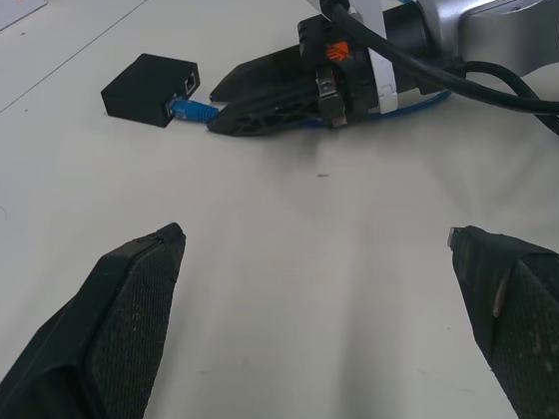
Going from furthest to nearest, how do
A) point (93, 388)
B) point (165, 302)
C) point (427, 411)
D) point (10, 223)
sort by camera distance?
point (10, 223), point (427, 411), point (165, 302), point (93, 388)

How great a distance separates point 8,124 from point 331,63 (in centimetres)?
22.8

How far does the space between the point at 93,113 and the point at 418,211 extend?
0.232 meters

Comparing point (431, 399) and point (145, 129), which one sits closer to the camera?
point (431, 399)

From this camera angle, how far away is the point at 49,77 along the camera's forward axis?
1.035ft

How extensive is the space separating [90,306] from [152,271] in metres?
0.018

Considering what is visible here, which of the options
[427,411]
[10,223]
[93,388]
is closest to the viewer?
[93,388]

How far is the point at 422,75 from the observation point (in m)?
0.173

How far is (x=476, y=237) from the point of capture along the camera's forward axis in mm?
89

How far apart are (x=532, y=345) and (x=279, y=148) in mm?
197

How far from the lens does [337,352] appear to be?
173 millimetres

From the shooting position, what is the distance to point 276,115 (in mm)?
236

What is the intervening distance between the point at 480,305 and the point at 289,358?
0.104 meters

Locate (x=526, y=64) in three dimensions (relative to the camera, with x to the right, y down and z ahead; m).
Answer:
(0.138, -0.081, 0.216)

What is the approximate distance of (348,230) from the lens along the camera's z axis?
0.704 feet

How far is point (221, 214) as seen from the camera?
218 millimetres

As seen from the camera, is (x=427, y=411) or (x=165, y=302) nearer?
(x=165, y=302)

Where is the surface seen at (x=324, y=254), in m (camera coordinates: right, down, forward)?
(0.023, 0.023, 0.204)

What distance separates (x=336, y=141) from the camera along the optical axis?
0.838ft

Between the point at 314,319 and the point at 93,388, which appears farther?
the point at 314,319

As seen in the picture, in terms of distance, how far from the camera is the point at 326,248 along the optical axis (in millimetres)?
207

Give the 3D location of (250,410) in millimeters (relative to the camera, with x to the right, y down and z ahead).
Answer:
(-12, 79, 155)

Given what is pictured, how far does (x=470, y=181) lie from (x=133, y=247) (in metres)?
0.215
